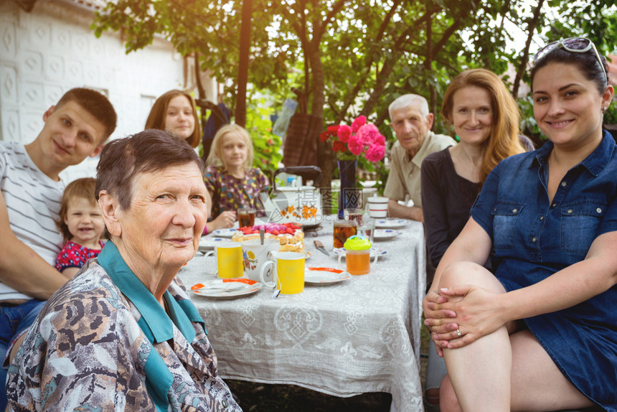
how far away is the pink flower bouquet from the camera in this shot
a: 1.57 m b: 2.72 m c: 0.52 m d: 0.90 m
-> b: 2.72 m
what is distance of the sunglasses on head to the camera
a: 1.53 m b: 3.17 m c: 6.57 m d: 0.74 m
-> a: 1.53 m
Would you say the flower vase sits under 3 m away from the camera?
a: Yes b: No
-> a: Yes
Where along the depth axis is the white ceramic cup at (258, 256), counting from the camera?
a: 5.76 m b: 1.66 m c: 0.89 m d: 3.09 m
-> b: 1.66 m
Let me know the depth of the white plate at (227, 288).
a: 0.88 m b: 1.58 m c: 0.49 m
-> b: 1.58 m
